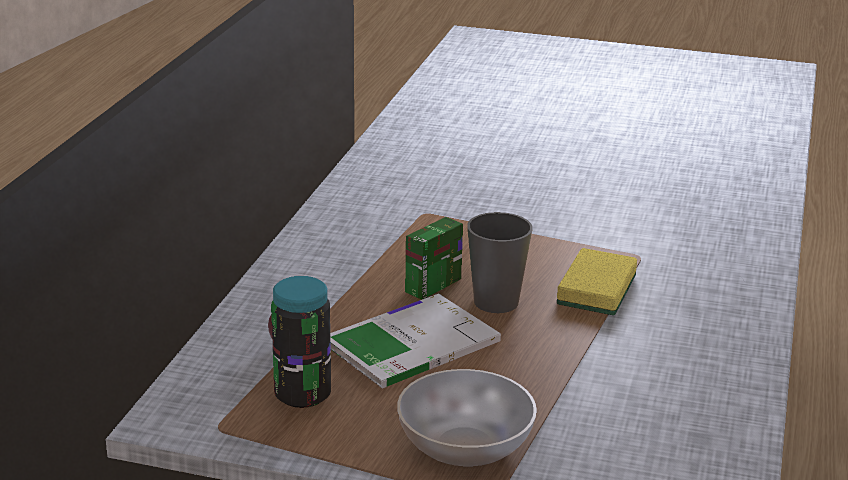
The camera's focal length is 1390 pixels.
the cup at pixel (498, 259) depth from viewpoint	164 cm
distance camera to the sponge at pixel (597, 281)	171 cm
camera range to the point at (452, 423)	147 cm
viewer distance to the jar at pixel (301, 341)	145 cm
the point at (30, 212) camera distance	164 cm
